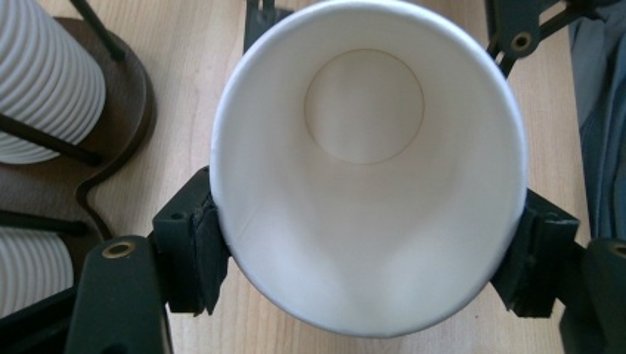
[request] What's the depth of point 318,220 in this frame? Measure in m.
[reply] 0.099 m
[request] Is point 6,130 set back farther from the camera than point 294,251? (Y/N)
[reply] Y
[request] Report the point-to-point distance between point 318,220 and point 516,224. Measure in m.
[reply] 0.052 m
